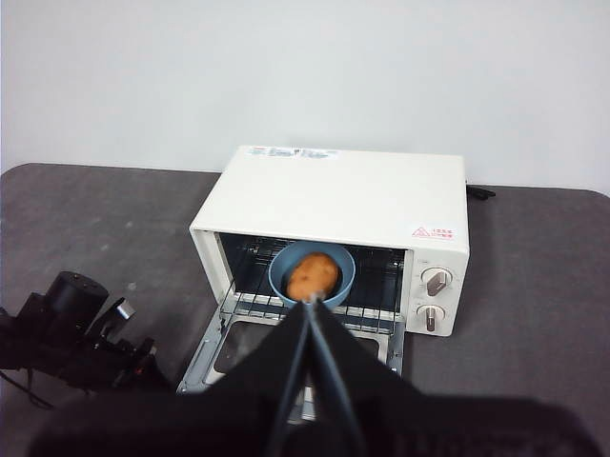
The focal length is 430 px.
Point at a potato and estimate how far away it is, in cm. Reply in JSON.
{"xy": [315, 275], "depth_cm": 58.6}
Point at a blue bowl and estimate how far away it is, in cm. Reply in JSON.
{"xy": [287, 259], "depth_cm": 60.7}
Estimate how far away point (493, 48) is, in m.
0.714
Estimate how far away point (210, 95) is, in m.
0.859
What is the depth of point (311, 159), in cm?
66.3
